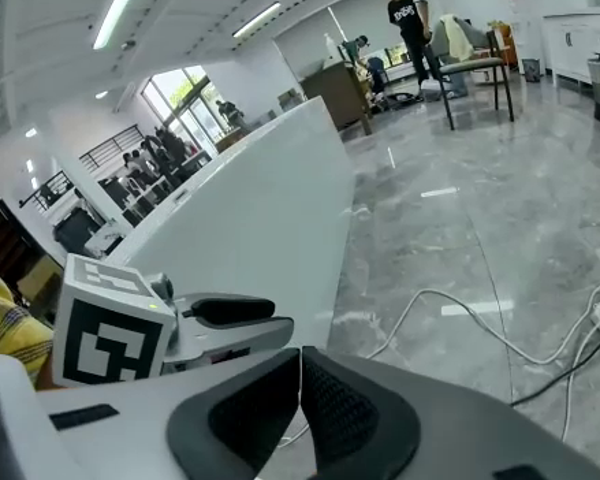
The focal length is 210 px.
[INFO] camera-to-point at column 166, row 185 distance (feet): 9.0
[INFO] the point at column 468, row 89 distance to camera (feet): 5.6
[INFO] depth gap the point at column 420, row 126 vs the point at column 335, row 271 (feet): 2.4
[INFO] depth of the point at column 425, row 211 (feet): 2.6
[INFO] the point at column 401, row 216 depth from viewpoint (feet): 2.8
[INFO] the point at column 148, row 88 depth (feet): 17.7
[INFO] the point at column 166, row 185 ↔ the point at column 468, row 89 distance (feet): 13.8
